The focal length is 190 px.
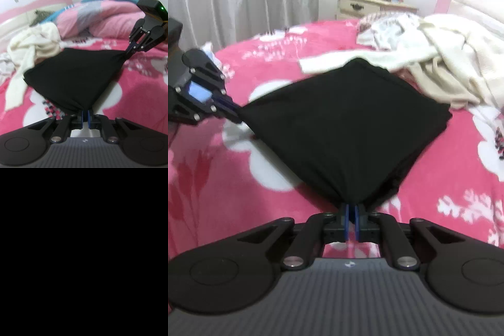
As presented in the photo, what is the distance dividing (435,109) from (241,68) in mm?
450

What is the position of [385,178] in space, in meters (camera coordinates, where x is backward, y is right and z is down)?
(-0.189, 0.050, 0.011)

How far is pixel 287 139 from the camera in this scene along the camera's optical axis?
218mm

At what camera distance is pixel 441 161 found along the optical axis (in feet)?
0.819

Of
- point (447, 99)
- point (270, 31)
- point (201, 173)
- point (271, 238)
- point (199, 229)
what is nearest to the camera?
point (271, 238)

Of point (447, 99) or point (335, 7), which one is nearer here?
point (447, 99)

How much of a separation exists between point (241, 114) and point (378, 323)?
27.6cm

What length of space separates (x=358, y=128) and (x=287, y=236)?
173 millimetres

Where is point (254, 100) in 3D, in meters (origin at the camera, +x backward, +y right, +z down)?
(-0.248, -0.119, -0.096)

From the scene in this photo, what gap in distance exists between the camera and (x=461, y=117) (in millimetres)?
312

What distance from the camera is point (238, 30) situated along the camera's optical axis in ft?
3.218

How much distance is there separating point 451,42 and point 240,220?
0.526m

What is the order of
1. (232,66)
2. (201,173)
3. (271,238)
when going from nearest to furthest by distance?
(271,238), (201,173), (232,66)

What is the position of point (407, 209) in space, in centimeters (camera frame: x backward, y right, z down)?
(-21.0, 8.3, 4.9)

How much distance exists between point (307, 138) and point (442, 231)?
17.6 centimetres

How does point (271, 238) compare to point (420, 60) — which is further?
point (420, 60)

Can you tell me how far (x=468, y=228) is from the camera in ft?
0.622

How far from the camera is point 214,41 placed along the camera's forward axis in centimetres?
91.8

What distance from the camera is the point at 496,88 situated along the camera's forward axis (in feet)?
1.002

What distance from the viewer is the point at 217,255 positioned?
5.6 cm

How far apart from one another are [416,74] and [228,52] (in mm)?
546

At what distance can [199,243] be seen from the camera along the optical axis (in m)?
0.178

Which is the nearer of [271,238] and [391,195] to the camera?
[271,238]
